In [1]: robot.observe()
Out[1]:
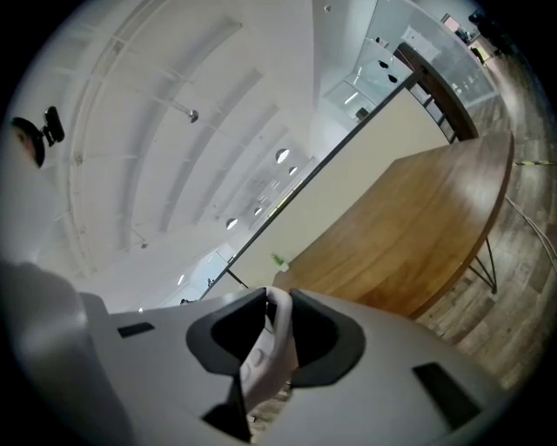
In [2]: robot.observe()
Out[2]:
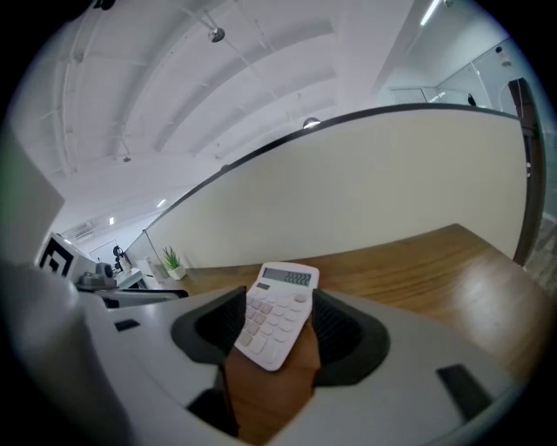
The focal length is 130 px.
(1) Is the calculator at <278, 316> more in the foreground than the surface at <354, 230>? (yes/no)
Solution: Yes.
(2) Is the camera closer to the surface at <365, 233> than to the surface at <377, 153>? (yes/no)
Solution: No.
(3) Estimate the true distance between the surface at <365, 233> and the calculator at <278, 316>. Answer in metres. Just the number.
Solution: 0.22
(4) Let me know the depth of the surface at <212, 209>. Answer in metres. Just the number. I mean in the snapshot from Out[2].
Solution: 0.35
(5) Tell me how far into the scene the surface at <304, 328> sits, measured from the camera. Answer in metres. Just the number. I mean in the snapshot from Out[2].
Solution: 0.14
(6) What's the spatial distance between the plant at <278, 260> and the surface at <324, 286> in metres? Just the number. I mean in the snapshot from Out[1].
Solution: 0.40
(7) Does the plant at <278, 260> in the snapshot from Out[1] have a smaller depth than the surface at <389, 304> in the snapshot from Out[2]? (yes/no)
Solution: No.
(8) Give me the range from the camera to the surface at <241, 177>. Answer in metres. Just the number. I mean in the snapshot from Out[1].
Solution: 4.56
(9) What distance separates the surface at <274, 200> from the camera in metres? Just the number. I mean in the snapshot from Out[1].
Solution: 6.07
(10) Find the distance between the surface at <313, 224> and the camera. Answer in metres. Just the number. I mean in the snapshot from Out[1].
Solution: 0.72
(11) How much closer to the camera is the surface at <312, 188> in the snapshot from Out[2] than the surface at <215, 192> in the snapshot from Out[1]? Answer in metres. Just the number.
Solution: 4.02
